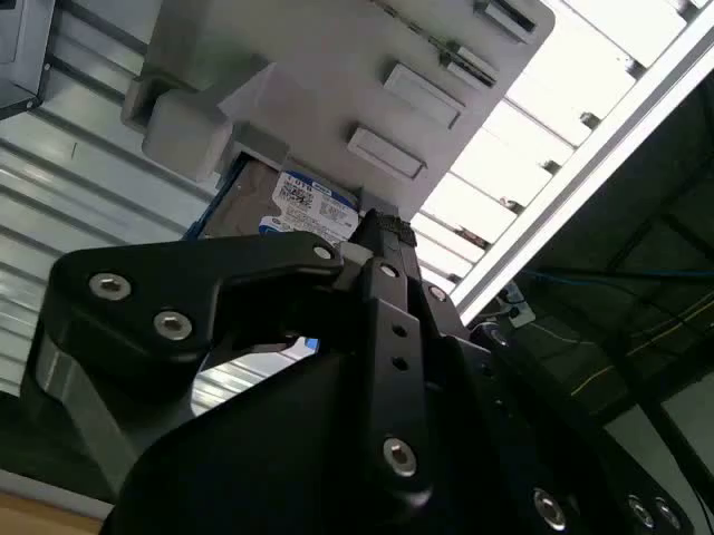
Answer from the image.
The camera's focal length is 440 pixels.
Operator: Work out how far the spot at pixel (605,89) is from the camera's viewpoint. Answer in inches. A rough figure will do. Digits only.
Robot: 12
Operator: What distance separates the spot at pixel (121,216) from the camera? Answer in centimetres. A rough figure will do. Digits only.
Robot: 36
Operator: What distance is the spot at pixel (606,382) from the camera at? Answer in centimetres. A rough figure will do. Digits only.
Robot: 162
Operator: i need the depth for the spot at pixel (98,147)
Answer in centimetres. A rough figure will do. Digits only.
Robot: 33
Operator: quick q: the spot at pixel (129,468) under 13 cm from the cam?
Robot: yes
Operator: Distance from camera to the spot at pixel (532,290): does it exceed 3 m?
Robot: no
